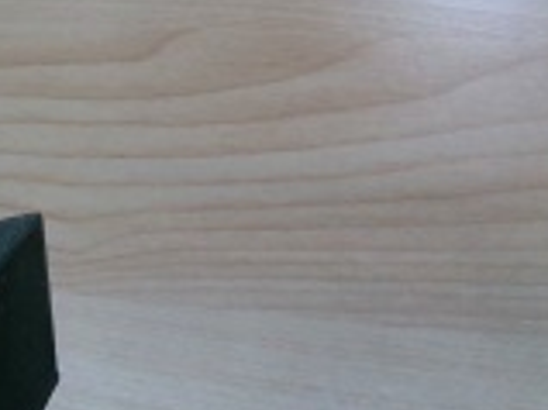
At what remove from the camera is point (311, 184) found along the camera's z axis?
174 mm

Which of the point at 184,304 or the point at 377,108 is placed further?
the point at 377,108

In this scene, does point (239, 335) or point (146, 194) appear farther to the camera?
point (146, 194)

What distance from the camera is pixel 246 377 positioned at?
148mm

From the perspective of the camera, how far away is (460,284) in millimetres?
155

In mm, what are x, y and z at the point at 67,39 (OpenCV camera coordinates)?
(-59, -47, 212)

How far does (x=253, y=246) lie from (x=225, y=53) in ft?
0.21

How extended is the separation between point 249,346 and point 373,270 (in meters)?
0.03

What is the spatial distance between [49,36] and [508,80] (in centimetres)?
12.7

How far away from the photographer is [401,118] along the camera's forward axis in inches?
7.20

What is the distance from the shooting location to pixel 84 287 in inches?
6.44

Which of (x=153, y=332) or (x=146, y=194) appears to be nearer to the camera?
(x=153, y=332)

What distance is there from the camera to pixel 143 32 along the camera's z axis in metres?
0.21

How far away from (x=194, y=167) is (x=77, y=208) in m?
0.03

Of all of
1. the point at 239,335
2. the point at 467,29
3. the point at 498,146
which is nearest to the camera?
the point at 239,335

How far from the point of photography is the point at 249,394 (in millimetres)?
146

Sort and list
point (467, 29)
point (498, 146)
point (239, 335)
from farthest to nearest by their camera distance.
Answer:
point (467, 29) → point (498, 146) → point (239, 335)

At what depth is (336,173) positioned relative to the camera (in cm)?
17.5

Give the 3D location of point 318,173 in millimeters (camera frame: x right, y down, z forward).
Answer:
(10, -7, 175)

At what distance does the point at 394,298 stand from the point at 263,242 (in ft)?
0.10

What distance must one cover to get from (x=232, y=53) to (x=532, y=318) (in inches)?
4.09

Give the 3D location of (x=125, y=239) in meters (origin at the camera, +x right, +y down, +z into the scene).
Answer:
(-0.034, 0.008, 0.170)

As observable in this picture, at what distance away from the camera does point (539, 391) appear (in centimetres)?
14.1
